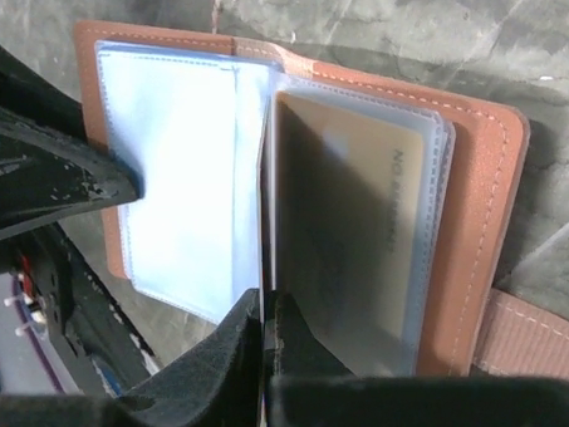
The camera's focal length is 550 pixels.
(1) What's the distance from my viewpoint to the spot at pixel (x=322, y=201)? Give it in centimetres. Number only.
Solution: 14.4
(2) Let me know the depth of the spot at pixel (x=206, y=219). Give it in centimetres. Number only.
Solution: 18.9
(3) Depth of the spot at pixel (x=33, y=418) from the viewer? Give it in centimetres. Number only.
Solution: 3.2
